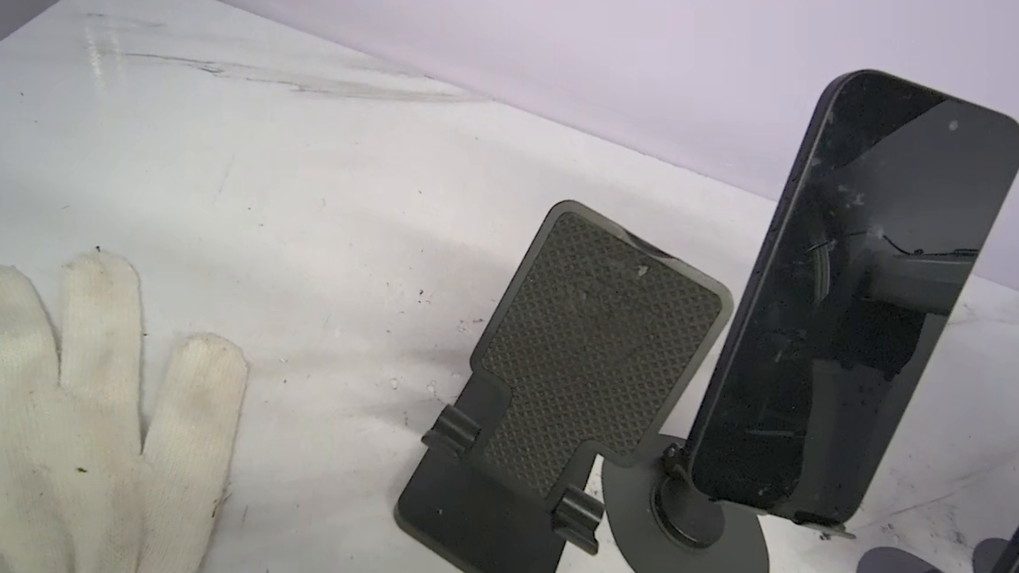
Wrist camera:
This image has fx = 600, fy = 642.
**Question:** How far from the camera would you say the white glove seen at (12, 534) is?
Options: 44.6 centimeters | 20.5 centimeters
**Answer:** 20.5 centimeters

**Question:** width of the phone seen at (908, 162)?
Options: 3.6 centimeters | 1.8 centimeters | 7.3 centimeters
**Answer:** 7.3 centimeters

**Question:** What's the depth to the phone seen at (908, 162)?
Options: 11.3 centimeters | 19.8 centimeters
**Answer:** 19.8 centimeters

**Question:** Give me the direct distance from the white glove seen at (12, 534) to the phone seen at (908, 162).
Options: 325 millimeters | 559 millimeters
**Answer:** 325 millimeters

